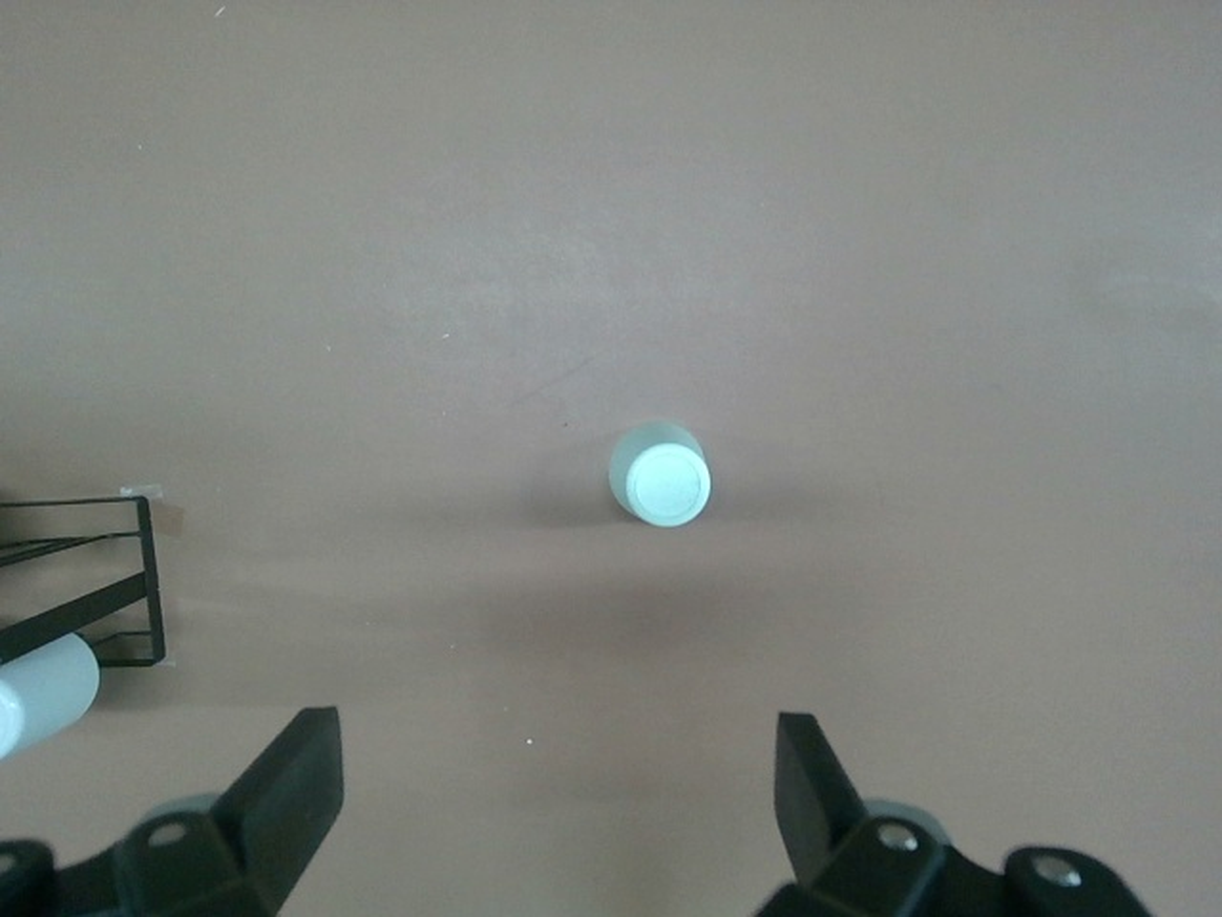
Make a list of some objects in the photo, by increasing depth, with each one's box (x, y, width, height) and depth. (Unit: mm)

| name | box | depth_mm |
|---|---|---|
| white paper roll | [0, 634, 99, 124] | 452 |
| black metal rack | [0, 497, 166, 170] | 573 |

